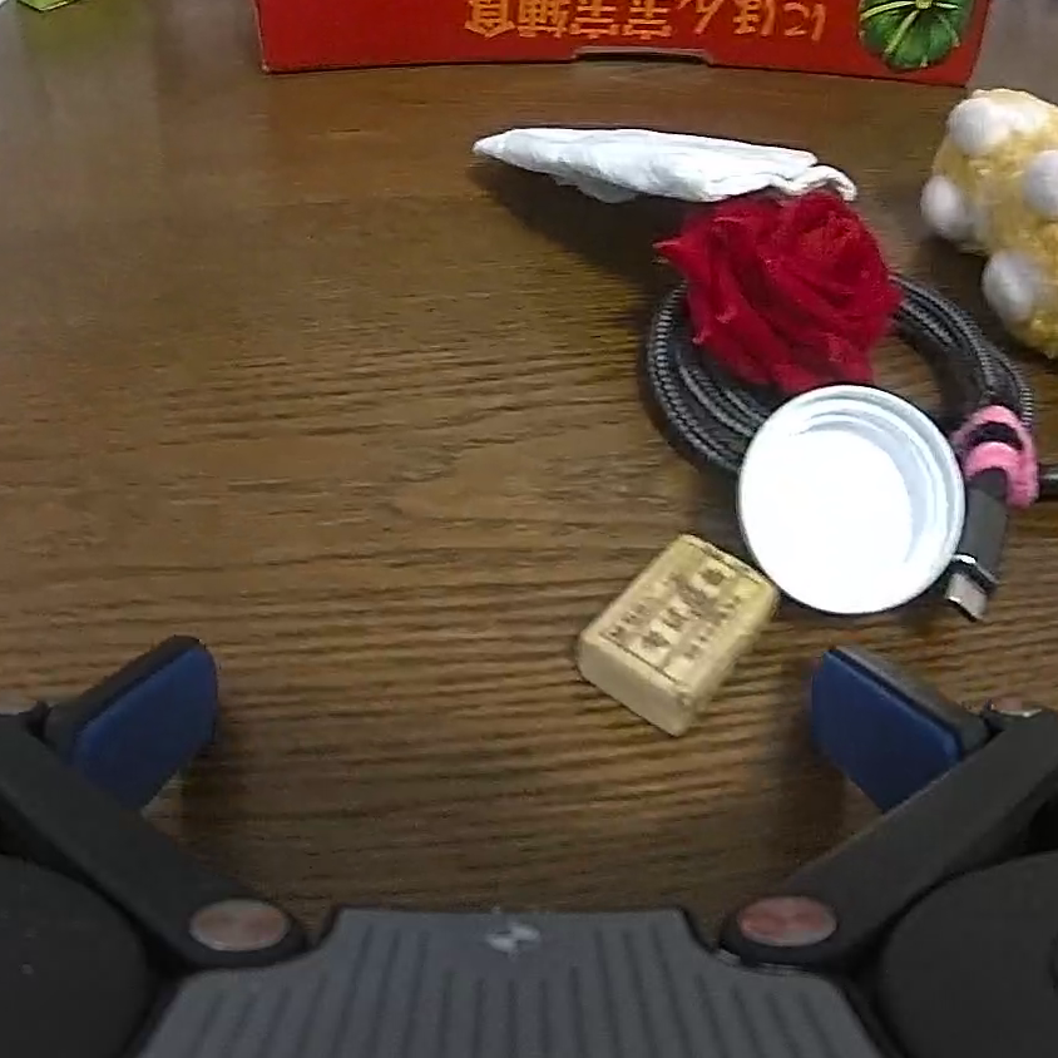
> Taking horizontal pixel position as a number rising toward the right, does the small tan block at pixel (678, 634) score lower than the white bottle cap at pixel (854, 503)?
yes
> Nudge the white bottle cap at pixel (854, 503) a little leftward in the picture: are the small tan block at pixel (678, 634) and the white bottle cap at pixel (854, 503) then further apart or closer together?
closer together
